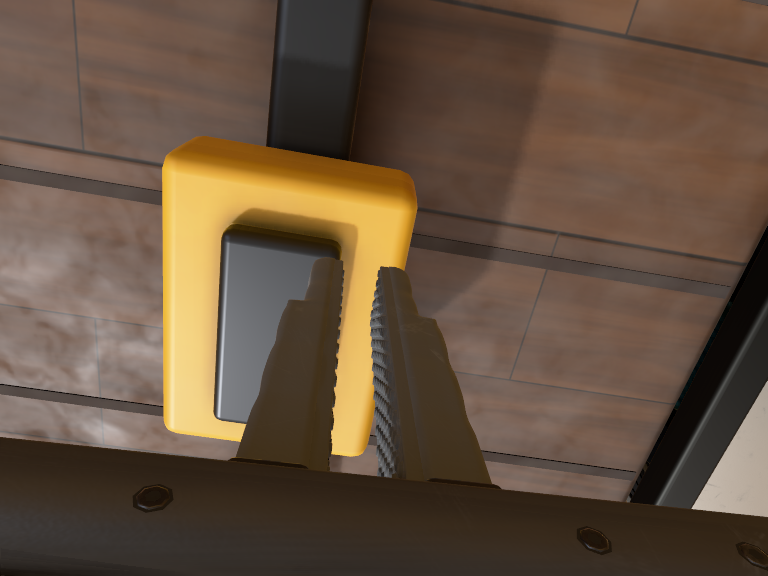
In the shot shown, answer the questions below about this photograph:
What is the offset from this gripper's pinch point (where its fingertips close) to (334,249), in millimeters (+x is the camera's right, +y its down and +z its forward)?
(-14, -20, 57)

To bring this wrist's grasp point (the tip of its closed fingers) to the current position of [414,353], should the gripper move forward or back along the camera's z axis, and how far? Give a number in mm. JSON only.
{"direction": "back", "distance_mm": 69}

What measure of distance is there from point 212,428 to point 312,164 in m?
0.173

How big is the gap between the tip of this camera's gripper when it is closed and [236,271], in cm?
8.7

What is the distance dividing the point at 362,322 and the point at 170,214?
4.49 inches

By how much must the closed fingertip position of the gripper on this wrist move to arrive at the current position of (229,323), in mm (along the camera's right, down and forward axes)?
(-71, 17, 72)

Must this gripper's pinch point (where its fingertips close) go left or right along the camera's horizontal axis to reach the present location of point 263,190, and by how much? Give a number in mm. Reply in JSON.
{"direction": "left", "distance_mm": 49}

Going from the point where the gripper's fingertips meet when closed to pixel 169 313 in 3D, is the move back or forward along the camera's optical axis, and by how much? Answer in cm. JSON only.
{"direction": "forward", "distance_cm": 8.7}

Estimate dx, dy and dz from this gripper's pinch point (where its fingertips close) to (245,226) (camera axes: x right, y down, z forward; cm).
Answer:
(-5.9, -3.2, 5.9)

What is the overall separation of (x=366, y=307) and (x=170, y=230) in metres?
0.109

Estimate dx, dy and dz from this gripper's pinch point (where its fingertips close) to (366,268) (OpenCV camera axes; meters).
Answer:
(0.001, -0.012, 0.074)

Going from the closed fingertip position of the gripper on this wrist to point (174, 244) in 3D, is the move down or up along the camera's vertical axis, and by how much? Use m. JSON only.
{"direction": "up", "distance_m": 0.024}

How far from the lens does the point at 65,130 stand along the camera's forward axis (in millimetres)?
354

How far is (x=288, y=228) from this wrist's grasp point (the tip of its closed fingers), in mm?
81

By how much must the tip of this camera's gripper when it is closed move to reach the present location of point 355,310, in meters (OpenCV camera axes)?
(-0.005, 0.011, 0.085)

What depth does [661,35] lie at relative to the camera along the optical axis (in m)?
0.328

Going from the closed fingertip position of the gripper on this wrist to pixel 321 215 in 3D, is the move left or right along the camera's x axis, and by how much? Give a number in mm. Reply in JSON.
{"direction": "left", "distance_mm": 21}

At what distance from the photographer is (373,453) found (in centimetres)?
47.5

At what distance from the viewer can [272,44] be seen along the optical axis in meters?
0.331

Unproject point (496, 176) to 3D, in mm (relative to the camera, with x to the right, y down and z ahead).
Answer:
(77, -76, 367)
